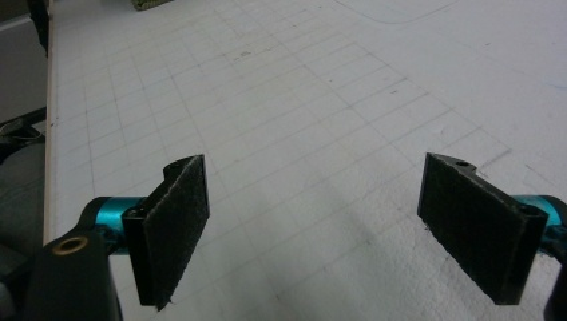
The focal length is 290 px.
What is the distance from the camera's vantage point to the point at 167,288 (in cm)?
7.3

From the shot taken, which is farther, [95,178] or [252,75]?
[252,75]

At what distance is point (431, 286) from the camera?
119 millimetres

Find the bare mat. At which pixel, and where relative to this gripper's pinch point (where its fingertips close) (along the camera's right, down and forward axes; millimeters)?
(321,121), offset (16, -32, 74)

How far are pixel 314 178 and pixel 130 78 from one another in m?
0.191

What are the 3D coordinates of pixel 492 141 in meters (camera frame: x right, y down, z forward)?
(0.116, -0.010, 0.159)

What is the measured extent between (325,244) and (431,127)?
0.313 ft

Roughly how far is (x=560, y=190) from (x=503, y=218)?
106 mm

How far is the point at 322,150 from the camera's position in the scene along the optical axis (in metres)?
0.172

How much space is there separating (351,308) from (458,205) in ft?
0.208

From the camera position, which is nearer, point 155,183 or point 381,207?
point 381,207

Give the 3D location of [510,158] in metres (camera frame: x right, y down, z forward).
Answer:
(0.119, -0.001, 0.151)

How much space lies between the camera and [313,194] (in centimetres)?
15.5

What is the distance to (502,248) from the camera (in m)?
0.068

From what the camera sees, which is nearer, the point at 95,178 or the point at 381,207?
the point at 381,207

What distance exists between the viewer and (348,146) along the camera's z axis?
0.171 m

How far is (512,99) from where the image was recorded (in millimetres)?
175

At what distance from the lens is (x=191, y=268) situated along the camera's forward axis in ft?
0.453
